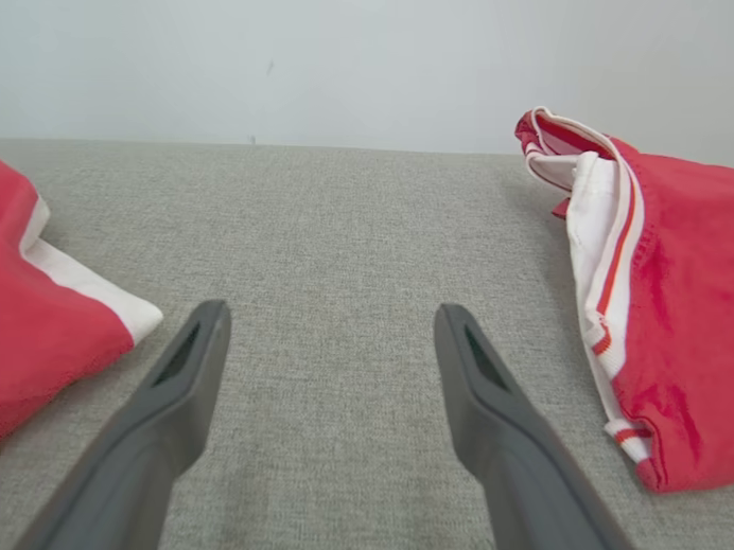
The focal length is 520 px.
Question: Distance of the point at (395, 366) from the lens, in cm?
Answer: 19.2 centimetres.

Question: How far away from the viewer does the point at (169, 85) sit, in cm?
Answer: 58.6 centimetres.

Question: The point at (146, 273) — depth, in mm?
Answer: 228 millimetres.

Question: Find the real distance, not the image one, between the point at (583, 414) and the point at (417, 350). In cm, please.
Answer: 5.9 centimetres.

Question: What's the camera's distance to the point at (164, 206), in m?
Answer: 0.274 metres.

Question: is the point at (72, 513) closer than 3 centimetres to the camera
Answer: No.

